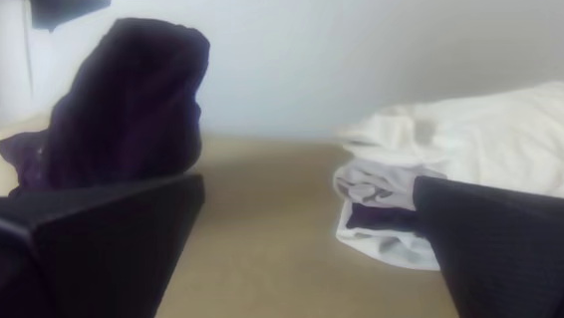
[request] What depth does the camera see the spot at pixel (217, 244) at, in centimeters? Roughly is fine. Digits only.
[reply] 36
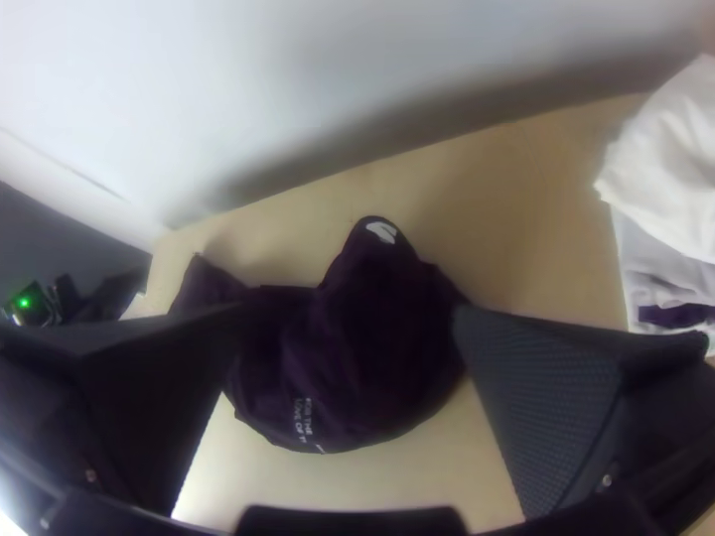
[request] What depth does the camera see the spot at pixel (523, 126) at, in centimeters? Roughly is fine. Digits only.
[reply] 34
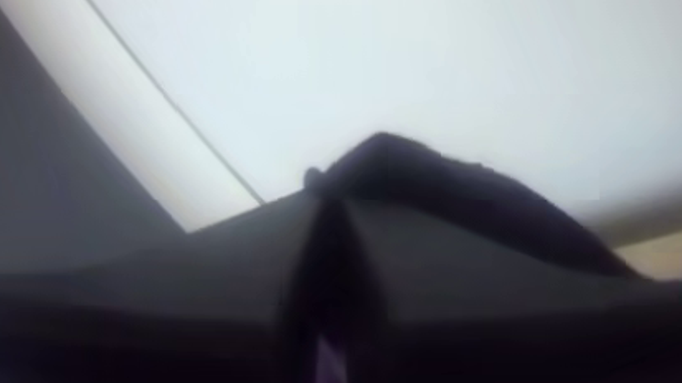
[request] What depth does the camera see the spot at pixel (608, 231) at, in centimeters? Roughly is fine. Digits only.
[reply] 98
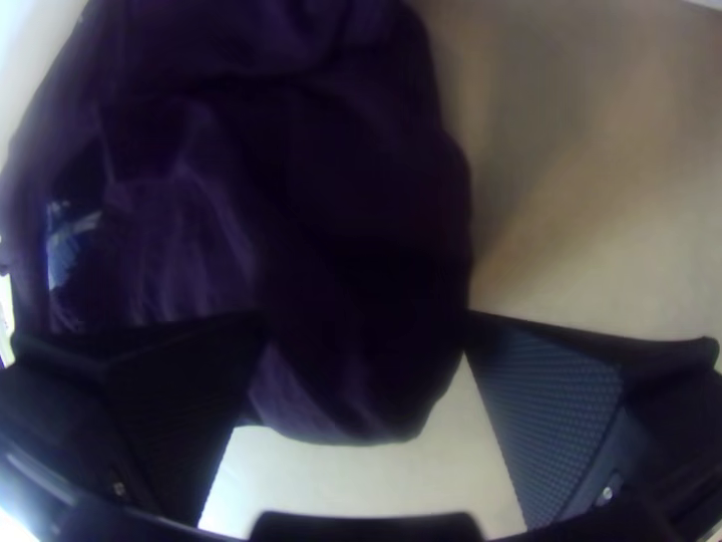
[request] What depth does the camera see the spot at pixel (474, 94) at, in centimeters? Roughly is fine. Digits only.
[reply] 10
